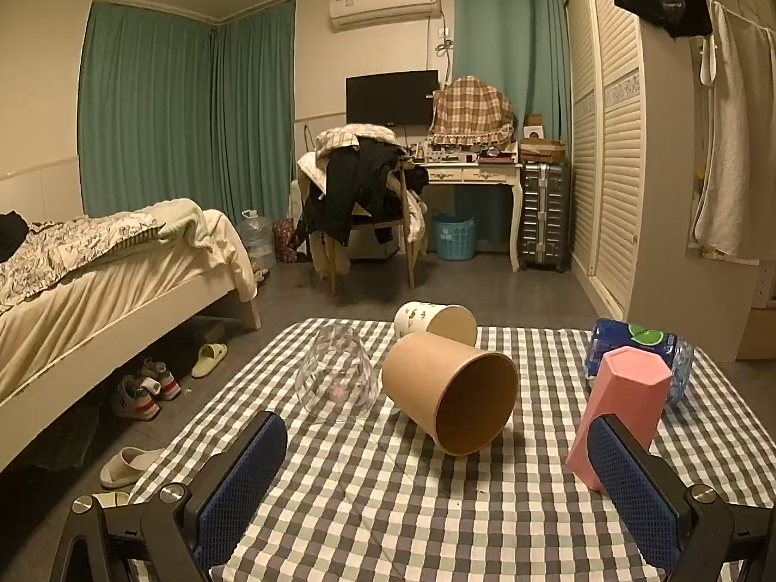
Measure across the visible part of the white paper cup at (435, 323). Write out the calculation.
True span: about 9.7 cm
Edge pixels: (393, 321), (477, 325)
Span in the image = sqrt((477 - 393)^2 + (325 - 321)^2) = 84 px
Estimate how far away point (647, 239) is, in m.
1.118
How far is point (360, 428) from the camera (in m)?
0.307
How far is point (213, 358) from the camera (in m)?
1.335
